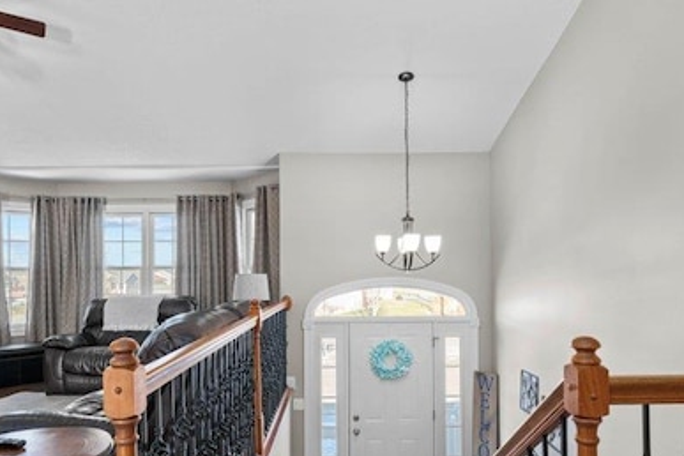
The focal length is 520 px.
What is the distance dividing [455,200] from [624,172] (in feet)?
8.73

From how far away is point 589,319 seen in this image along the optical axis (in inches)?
140

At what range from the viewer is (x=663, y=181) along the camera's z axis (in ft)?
9.04

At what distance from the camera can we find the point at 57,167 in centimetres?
624

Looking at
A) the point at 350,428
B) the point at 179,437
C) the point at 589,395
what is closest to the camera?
the point at 589,395

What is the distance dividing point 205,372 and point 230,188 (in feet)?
18.1

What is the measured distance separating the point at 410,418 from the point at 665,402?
4685 millimetres

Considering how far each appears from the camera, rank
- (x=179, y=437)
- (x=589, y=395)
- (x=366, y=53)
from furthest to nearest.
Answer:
(x=366, y=53) → (x=179, y=437) → (x=589, y=395)

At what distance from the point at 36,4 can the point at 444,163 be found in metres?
3.98

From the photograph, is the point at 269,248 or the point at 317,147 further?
the point at 269,248

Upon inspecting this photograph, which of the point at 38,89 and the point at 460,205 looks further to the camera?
the point at 460,205

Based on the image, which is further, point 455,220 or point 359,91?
point 455,220

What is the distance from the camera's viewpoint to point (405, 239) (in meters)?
4.22

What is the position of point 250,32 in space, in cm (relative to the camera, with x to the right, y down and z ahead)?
(-70, -147, 403)

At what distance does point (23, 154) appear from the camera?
235 inches

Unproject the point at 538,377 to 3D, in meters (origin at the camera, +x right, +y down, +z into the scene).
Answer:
(1.68, 1.29, 4.37)

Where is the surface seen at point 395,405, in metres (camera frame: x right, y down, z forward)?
(0.58, 1.96, 5.56)

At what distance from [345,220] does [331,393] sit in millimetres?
1909

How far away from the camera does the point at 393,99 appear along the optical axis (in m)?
4.84

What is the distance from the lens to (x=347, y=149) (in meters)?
5.69

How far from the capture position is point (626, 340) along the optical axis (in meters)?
3.09

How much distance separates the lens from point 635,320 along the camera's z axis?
9.87 ft

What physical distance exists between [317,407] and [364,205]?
226cm
